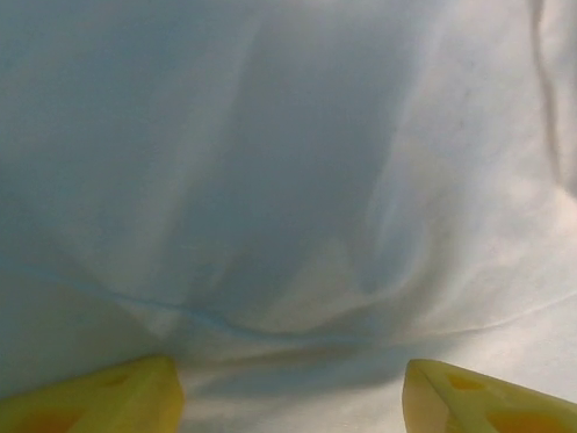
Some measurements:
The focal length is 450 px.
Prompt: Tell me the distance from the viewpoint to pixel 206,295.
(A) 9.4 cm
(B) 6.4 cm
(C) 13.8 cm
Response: A

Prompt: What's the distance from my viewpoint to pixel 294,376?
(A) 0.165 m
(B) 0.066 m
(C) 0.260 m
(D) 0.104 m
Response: D

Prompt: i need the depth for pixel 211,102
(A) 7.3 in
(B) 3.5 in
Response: B

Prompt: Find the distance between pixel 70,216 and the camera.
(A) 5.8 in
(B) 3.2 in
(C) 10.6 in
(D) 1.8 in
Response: B

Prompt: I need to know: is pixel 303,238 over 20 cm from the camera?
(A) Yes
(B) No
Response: B

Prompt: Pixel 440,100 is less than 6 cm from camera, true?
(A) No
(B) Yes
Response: A

